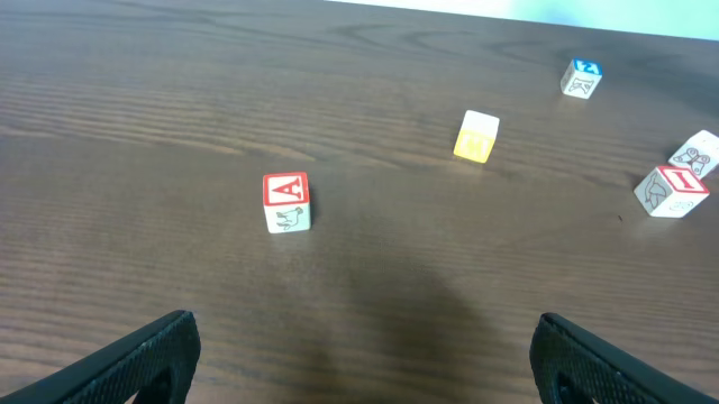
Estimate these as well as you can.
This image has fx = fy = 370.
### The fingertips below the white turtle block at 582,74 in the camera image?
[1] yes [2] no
[1] yes

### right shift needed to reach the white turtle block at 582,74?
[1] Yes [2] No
[1] Yes

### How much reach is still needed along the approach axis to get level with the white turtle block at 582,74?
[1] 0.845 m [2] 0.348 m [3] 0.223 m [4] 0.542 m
[2] 0.348 m

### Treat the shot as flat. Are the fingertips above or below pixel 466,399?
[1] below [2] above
[2] above

